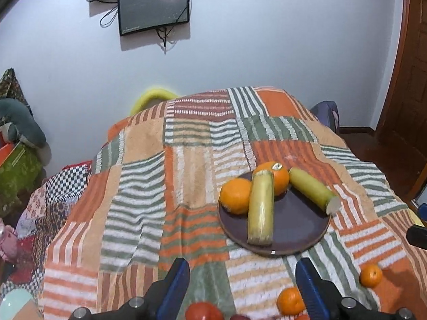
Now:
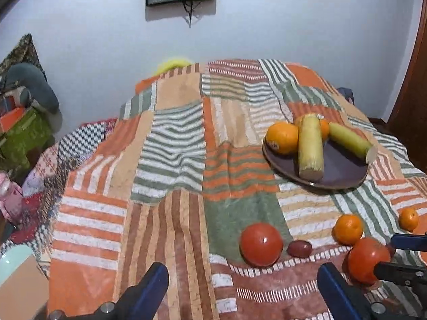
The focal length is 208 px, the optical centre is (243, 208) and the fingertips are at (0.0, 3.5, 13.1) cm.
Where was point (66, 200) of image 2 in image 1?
[48, 272]
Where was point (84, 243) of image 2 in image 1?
[68, 309]
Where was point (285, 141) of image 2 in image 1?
[237, 203]
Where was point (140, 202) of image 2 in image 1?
[109, 272]
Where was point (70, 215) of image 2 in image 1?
[54, 285]
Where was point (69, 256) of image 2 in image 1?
[57, 319]
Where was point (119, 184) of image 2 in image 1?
[89, 256]
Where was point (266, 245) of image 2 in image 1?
out of view
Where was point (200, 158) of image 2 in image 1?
[158, 223]
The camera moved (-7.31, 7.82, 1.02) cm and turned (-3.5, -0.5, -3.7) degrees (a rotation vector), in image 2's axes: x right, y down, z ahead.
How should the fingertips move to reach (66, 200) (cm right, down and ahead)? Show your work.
In image 1: (48, 272)
Lens distortion: too large to triangulate
Depth ≈ 19.9 cm
Right of the camera ≈ -23.4 cm
Down from the camera ≈ -1.1 cm
Offset = (right, down, depth) - fingertips = (-23.4, -1.1, 19.9) - (0.0, 3.5, 13.1) = (-23.4, -4.6, 6.8) cm
Between the fingers? no
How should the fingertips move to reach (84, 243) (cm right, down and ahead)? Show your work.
In image 1: (68, 309)
Lens distortion: too large to triangulate
Depth ≈ 19.6 cm
Right of the camera ≈ -19.5 cm
Down from the camera ≈ 4.3 cm
Offset = (right, down, depth) - fingertips = (-19.5, 4.3, 19.6) - (0.0, 3.5, 13.1) = (-19.5, 0.8, 6.5) cm
Between the fingers? no
